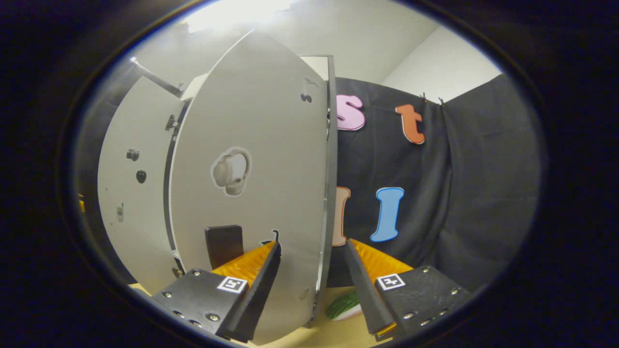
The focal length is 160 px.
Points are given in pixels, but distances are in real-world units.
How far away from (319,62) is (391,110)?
1.856 ft

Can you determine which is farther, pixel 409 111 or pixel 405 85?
pixel 405 85

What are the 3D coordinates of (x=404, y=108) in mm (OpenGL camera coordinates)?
(573, 482, -725)

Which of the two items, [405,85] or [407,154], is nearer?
[407,154]

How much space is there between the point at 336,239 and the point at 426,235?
0.555 metres

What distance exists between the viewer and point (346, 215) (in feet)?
2.218

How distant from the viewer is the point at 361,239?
0.672 metres

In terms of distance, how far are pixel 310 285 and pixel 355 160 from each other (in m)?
0.596

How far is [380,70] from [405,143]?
6.516 ft

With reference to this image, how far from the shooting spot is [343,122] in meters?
0.699

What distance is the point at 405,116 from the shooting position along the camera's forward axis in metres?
0.717

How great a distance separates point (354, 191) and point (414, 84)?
167.4cm

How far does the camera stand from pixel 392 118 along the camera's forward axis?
0.715 m

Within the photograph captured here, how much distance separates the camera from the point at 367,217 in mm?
676

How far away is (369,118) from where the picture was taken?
0.712 meters

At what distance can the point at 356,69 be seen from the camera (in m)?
1.737

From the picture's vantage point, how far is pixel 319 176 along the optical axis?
0.993ft

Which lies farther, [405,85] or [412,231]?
[405,85]

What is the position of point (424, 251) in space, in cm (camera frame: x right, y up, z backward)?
(69.7, -50.7, -64.7)

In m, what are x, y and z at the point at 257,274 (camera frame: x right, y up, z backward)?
(-0.036, -0.075, -0.082)

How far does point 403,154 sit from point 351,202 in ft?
1.308
